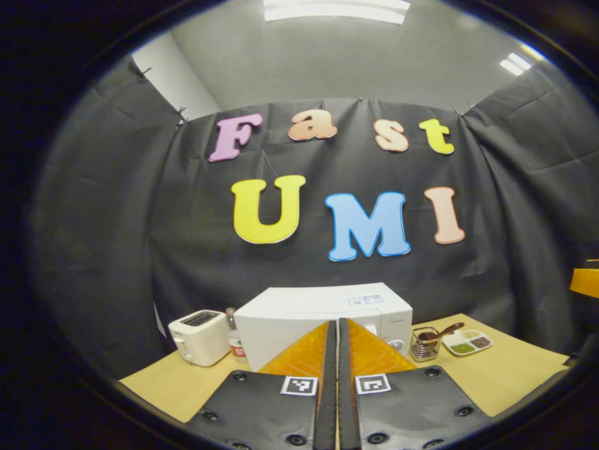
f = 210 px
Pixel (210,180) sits 97 centimeters from the camera.
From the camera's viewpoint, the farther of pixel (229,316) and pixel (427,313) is pixel (427,313).
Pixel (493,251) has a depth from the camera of 69 centimeters.
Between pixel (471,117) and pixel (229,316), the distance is 185 centimeters.
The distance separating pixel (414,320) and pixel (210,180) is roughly 127 centimeters.
